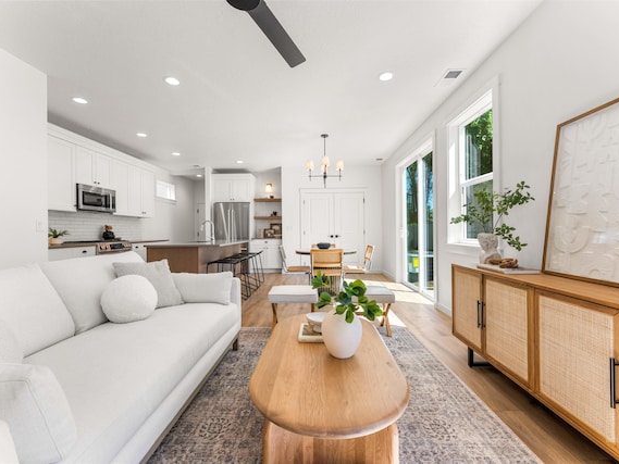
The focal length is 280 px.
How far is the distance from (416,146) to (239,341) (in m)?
3.85

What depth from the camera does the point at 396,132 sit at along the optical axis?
454 cm

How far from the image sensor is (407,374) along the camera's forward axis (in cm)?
203

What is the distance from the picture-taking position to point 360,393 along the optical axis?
1.04m

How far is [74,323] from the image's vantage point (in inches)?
63.7

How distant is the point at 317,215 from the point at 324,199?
453 mm

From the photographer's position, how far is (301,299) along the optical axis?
8.97 ft

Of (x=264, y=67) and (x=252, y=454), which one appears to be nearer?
(x=252, y=454)

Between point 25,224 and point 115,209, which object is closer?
point 25,224

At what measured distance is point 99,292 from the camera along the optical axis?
1815mm

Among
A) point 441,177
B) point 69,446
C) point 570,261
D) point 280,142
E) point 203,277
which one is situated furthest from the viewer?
point 280,142

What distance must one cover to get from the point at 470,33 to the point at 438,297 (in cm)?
291

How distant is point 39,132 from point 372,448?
3.90 m

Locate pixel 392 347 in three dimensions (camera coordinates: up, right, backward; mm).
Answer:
(-1039, 746, -2502)

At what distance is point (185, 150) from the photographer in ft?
17.9

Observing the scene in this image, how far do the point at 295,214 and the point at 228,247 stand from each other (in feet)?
6.77

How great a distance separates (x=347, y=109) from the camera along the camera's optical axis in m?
3.62

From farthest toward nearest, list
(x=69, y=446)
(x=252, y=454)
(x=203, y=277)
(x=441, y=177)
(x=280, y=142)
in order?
(x=280, y=142) > (x=441, y=177) > (x=203, y=277) > (x=252, y=454) > (x=69, y=446)

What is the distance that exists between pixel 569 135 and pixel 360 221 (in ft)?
17.3

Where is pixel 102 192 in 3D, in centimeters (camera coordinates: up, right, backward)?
(66, -350, -472)

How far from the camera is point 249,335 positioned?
2.80 m

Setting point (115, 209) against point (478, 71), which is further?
point (115, 209)

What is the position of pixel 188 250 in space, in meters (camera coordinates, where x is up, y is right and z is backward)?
(-0.27, -1.77, -4.09)
